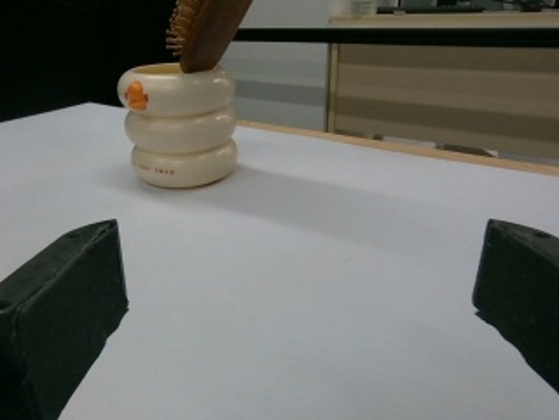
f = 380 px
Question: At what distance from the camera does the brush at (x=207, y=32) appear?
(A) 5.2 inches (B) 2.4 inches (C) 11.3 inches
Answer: C

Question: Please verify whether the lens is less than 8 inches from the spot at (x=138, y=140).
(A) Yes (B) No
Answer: B

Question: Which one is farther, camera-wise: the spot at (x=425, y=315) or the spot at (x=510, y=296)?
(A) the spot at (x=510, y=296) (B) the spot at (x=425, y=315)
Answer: B

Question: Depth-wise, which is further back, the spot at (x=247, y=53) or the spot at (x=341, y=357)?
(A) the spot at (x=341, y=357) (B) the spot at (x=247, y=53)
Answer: B

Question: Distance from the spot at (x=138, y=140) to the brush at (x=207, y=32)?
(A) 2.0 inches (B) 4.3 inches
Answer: B

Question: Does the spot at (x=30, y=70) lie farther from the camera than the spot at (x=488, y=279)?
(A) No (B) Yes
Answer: B

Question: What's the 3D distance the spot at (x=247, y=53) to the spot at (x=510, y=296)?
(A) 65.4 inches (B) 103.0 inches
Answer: A

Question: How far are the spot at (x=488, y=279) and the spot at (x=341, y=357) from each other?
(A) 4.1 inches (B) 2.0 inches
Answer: A

